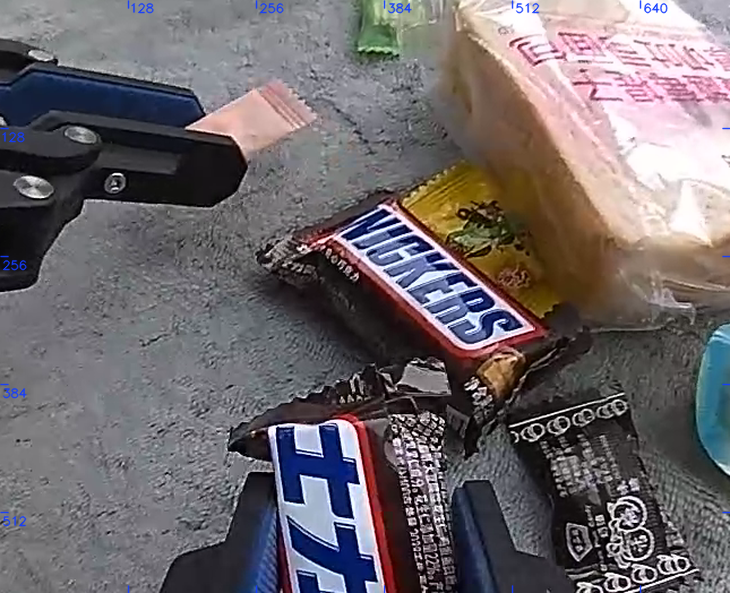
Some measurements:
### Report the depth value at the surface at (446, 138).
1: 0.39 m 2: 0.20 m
2

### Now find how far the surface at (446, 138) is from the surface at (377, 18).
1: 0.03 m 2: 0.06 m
2

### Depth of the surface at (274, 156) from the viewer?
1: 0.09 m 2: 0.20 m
2

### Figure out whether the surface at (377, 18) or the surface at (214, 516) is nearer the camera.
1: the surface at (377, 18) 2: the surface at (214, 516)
2

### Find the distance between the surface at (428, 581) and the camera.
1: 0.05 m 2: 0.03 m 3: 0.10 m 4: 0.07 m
3

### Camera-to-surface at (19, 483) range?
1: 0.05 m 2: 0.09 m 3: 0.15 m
3

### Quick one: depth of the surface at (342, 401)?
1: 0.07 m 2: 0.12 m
2

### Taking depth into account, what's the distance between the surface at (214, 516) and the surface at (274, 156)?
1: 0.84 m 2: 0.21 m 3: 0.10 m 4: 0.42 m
3

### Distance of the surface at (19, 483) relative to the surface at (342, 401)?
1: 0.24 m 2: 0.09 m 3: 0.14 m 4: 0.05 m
2

